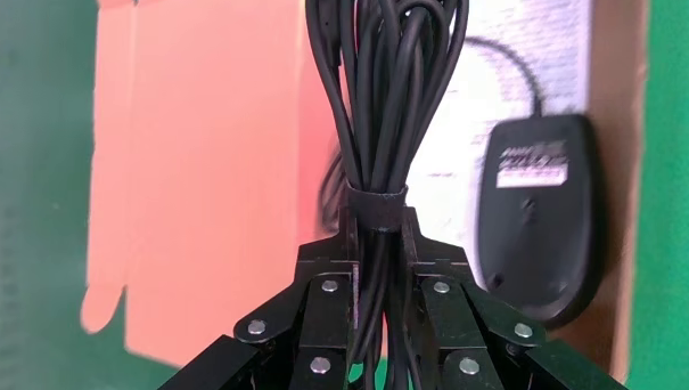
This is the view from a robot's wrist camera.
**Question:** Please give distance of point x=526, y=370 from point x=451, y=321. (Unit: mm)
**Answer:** 17 millimetres.

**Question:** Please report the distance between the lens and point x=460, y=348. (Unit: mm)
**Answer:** 97 millimetres.

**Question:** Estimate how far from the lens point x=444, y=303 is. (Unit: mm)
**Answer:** 113 millimetres.

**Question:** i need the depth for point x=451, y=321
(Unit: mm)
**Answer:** 106 millimetres.

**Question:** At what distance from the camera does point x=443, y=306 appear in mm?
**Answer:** 112 millimetres.

